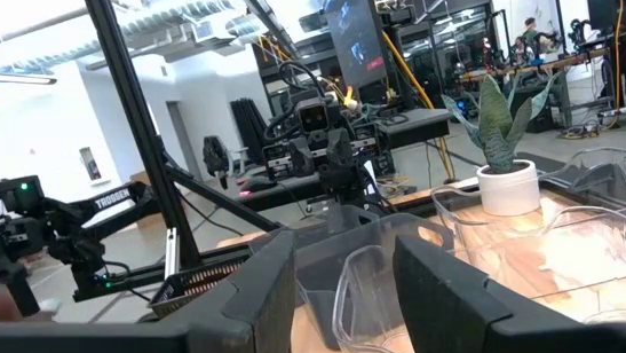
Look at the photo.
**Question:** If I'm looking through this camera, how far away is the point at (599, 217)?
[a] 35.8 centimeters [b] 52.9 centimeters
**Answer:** [b]

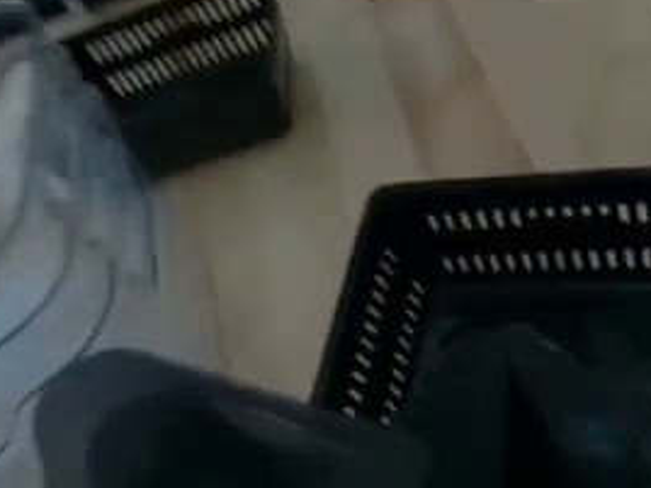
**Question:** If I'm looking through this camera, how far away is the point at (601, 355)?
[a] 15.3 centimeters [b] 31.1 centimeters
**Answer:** [b]

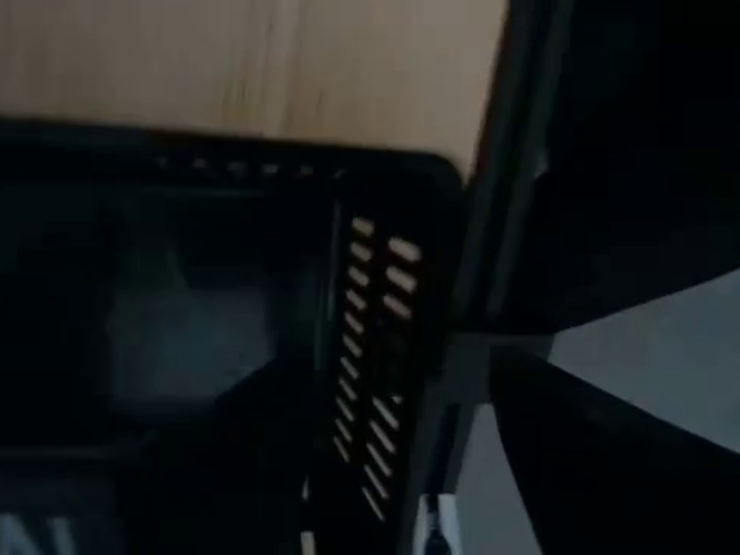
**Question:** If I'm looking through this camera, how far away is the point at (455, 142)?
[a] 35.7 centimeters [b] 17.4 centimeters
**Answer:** [b]

